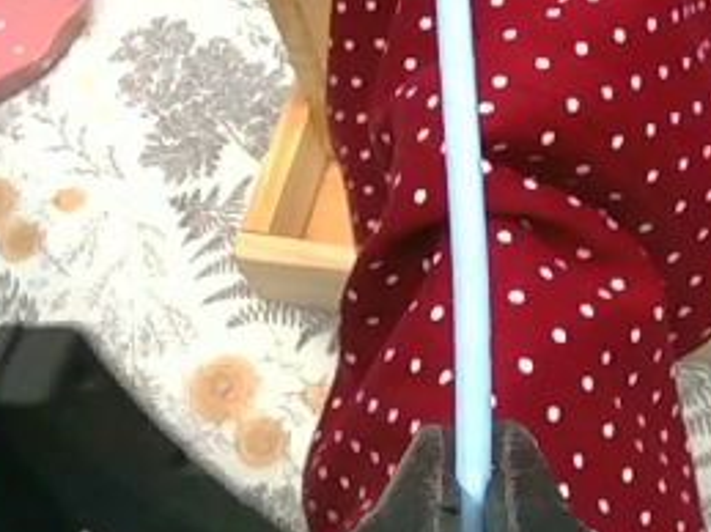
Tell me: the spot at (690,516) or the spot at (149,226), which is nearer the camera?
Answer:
the spot at (690,516)
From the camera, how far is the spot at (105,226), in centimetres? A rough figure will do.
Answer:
68 cm
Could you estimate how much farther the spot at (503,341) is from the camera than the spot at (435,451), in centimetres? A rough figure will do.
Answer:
10 cm
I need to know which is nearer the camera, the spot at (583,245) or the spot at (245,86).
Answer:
the spot at (583,245)
